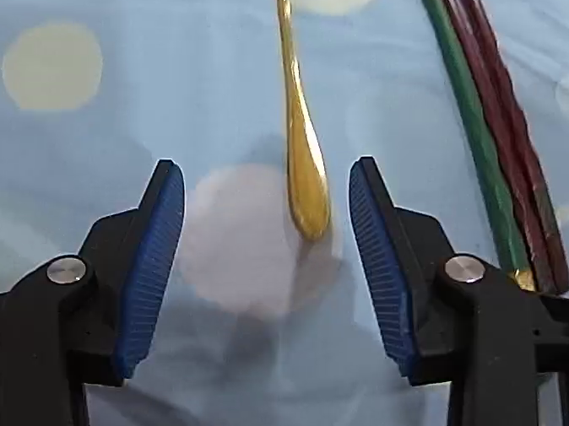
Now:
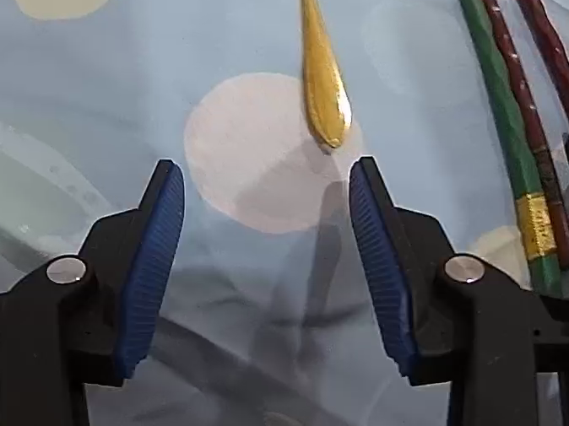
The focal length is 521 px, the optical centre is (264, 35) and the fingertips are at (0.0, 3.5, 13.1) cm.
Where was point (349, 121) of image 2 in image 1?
[332, 211]
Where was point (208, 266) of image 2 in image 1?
[193, 345]
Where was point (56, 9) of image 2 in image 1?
[46, 101]
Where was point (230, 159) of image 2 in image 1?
[214, 249]
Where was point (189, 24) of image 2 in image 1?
[175, 116]
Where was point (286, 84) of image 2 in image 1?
[270, 177]
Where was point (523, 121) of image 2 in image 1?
[513, 203]
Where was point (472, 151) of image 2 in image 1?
[460, 230]
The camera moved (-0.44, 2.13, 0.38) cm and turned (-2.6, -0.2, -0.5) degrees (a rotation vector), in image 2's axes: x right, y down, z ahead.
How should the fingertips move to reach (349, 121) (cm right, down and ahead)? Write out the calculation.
Same point in image 1: (332, 211)
Lens distortion: too large to triangulate
Depth by eye ≈ 14.8 cm
Right of the camera = (x − centre x) × depth / focal length = (349 − 264) × 14.8 / 521 = 2.4 cm
Down from the camera = (y − centre y) × depth / focal length = (121 − 35) × 14.8 / 521 = 2.4 cm
From the fingertips = (right, down, depth) − fingertips = (2.4, 2.4, 14.8) − (0.0, 3.5, 13.1) = (2.4, -1.1, 1.7) cm
Would the fingertips close on that exact spot? no
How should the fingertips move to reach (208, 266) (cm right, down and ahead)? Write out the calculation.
Same point in image 1: (193, 345)
Lens distortion: too large to triangulate
Depth by eye ≈ 12.1 cm
Right of the camera ≈ -1.4 cm
Down from the camera ≈ 5.8 cm
From the fingertips = (right, down, depth) − fingertips = (-1.4, 5.8, 12.1) − (0.0, 3.5, 13.1) = (-1.4, 2.3, -1.0) cm
Would the fingertips close on that exact spot? no
